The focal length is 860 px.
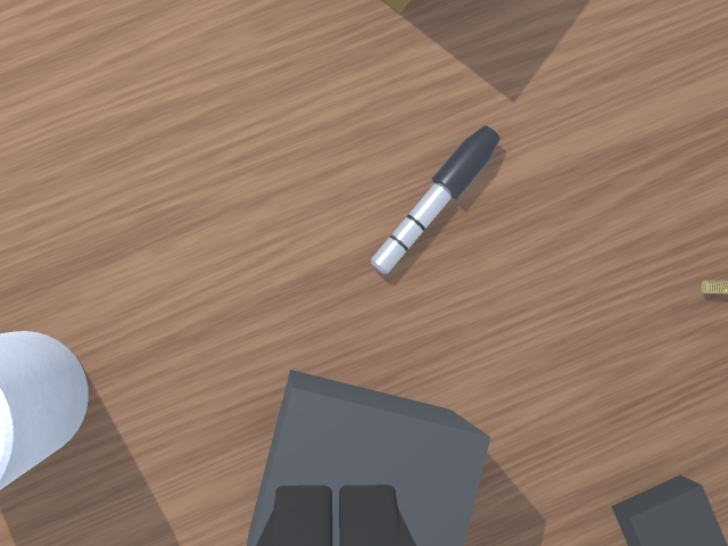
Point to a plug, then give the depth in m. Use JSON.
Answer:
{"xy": [439, 195], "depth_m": 0.243}

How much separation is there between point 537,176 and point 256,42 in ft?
0.30

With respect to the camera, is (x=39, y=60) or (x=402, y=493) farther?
(x=39, y=60)

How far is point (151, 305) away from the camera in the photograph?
0.24 metres

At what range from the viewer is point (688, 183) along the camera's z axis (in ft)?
0.85

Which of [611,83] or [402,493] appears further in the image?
[611,83]

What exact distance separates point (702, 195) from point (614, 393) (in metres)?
0.06

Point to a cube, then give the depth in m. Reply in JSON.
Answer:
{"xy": [375, 451], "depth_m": 0.200}

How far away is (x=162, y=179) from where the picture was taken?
0.24m

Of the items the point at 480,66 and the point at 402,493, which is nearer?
the point at 402,493

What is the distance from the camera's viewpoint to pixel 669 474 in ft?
0.84

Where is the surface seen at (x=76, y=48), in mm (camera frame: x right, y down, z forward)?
(-81, -64, 242)

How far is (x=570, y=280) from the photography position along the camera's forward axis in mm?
254

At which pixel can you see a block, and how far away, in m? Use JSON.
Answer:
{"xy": [670, 516], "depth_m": 0.242}

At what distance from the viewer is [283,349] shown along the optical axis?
0.807 feet

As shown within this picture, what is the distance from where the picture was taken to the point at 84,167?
24.2 cm

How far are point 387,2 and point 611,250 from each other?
0.10 m

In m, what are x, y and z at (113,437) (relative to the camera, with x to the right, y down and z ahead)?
(-0.070, 0.046, 0.241)

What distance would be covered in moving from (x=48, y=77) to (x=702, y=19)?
0.19m

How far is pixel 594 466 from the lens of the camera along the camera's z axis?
0.25 meters
